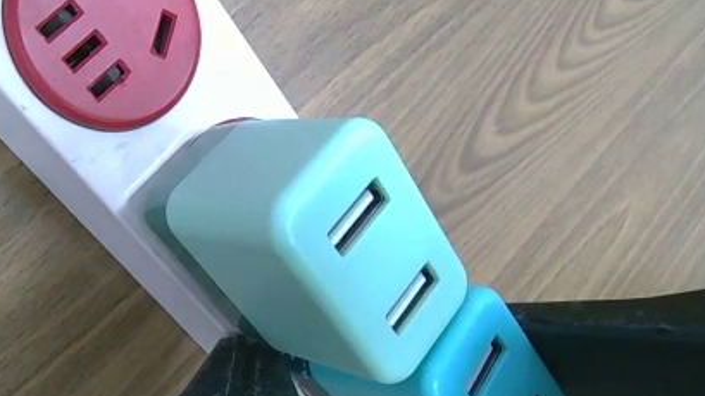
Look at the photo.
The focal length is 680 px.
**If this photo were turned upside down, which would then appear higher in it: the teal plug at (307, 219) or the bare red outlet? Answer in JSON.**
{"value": "the teal plug"}

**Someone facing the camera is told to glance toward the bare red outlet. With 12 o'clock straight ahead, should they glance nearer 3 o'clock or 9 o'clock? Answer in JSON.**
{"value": "3 o'clock"}

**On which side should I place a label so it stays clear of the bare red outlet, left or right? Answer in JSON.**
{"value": "right"}

